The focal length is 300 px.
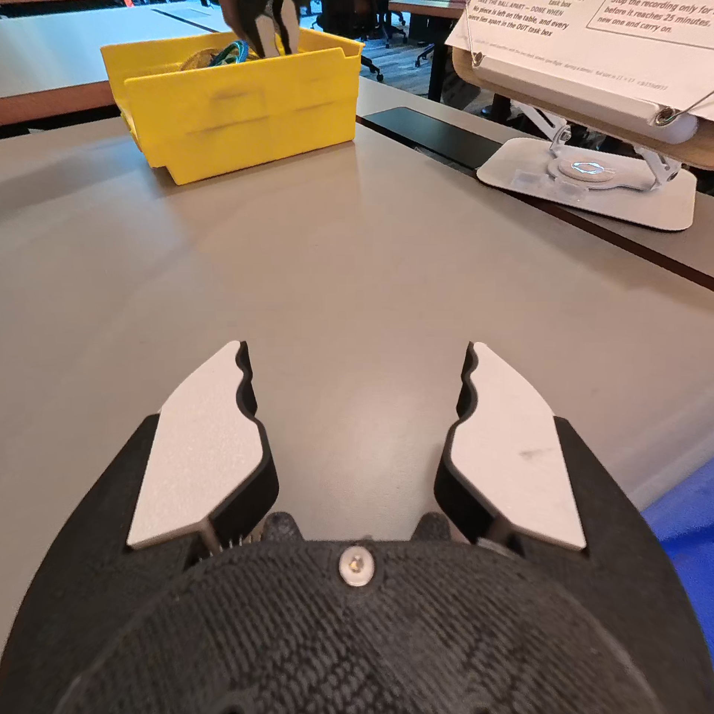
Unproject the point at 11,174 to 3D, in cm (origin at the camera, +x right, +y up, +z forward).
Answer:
(-46.9, 24.8, 40.7)

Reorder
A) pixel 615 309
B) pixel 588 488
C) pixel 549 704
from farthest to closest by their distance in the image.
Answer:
1. pixel 615 309
2. pixel 588 488
3. pixel 549 704

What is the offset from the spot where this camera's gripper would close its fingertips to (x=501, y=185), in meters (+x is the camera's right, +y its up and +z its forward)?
(0.172, 0.196, 0.213)

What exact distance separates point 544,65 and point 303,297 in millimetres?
294

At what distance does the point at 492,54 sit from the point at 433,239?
0.187 metres

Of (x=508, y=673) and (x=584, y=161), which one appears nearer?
(x=508, y=673)

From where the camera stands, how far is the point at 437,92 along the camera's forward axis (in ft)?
6.645

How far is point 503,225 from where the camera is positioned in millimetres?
317

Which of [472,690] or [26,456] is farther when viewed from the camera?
[26,456]

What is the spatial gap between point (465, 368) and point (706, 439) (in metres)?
0.180

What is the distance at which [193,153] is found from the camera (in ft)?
1.182

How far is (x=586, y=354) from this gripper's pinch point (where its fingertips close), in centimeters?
18.1

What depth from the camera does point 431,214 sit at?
331mm

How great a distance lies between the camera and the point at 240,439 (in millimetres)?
78

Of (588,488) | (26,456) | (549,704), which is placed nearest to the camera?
(549,704)

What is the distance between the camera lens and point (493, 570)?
0.163 feet

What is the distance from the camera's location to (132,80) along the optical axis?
0.288 m

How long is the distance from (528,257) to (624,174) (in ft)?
0.717

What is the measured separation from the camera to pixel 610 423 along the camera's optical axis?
18.5cm

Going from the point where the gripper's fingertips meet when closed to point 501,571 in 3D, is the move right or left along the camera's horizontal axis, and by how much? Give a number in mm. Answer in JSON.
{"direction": "right", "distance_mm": 24}

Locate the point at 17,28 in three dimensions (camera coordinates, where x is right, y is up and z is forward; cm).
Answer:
(-100.0, 96.6, 88.2)

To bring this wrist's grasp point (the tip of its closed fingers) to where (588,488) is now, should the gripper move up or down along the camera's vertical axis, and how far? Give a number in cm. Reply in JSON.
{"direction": "down", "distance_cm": 3.7}

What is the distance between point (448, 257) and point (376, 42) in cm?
585.0

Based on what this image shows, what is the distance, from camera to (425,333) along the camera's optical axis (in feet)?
0.759

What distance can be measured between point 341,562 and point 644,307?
31.2cm

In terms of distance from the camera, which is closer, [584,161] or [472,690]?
[472,690]

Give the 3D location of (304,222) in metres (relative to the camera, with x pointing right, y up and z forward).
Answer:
(-0.057, 0.147, 0.326)
